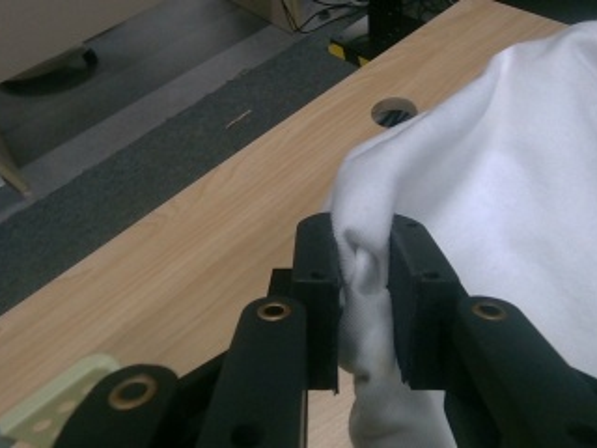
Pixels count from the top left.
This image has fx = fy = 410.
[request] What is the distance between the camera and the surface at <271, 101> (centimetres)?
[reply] 142.8 cm
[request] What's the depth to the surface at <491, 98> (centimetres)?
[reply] 13.4 cm
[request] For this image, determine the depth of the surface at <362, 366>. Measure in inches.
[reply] 3.5 in
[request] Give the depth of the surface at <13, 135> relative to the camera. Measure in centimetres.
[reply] 154.6 cm
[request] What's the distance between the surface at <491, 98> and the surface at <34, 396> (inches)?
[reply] 10.7 in
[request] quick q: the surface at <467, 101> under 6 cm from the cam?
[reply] nope
